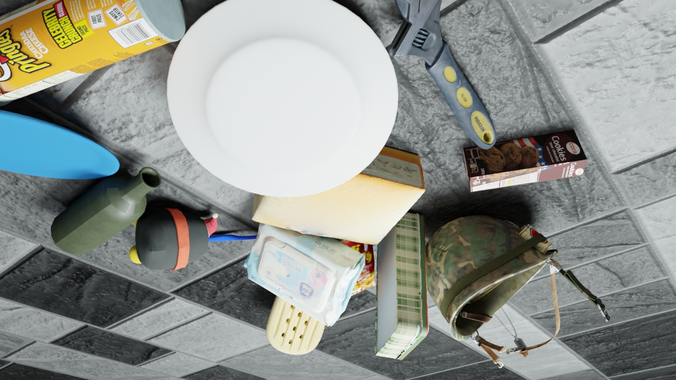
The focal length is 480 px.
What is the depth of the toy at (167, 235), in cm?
73.4
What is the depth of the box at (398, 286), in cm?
73.9
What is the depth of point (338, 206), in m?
0.616
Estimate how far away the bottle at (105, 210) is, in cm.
68.2
